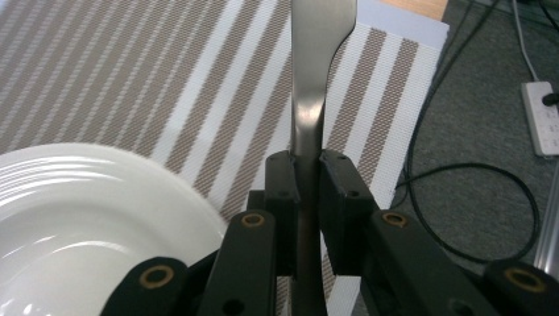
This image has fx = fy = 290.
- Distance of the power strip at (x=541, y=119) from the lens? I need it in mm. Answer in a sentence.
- The power strip at (x=541, y=119) sits 828 mm from the camera.
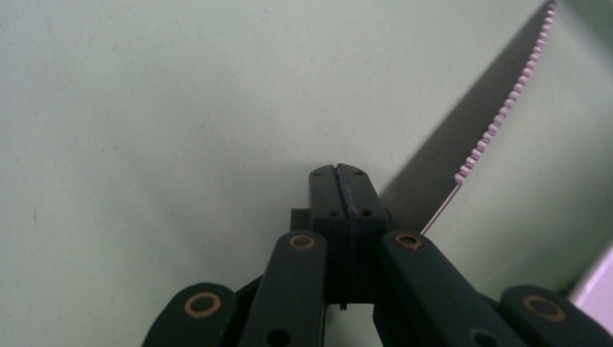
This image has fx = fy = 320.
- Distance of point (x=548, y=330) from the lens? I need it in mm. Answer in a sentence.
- Point (x=548, y=330) sits 49 mm from the camera.
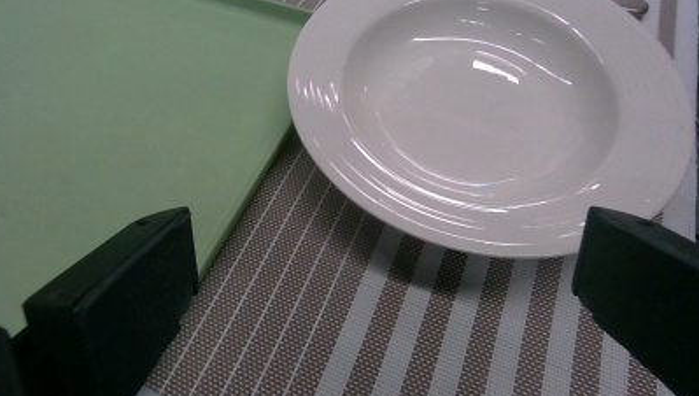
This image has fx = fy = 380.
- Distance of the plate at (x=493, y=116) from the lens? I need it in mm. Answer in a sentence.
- The plate at (x=493, y=116) sits 229 mm from the camera.
